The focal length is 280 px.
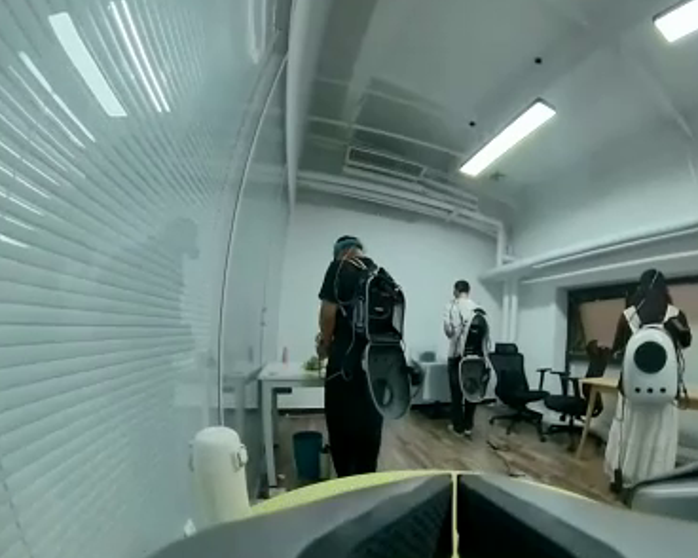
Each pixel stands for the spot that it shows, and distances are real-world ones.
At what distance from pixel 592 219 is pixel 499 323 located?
78.26 inches

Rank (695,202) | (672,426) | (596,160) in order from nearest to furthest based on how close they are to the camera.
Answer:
1. (672,426)
2. (695,202)
3. (596,160)

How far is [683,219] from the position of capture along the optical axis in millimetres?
1179

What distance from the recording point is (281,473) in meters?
1.816

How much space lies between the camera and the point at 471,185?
354.1 cm

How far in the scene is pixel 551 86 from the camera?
1971 mm

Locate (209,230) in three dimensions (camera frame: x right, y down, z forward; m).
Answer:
(-0.449, -0.161, 0.961)

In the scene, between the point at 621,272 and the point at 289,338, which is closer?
the point at 621,272

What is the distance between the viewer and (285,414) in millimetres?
3279

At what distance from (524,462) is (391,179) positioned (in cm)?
324.2

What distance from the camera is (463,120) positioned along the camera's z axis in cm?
279.3

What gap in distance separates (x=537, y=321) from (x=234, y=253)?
3.507m

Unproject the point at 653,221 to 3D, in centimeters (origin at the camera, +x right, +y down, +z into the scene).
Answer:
(270.7, -72.8, 170.5)

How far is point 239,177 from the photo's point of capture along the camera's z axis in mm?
1197

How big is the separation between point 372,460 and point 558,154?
3.633 meters

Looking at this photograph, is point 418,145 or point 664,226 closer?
point 664,226

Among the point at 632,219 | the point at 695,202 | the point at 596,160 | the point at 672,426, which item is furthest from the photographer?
the point at 596,160

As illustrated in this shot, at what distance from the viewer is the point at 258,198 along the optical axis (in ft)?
5.369

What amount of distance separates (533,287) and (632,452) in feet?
8.972

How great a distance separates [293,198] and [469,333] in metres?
2.397

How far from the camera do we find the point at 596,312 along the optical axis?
2.530 meters

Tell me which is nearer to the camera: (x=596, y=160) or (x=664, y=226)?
(x=664, y=226)

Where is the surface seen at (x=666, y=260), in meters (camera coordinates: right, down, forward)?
(2.671, -0.326, 1.515)
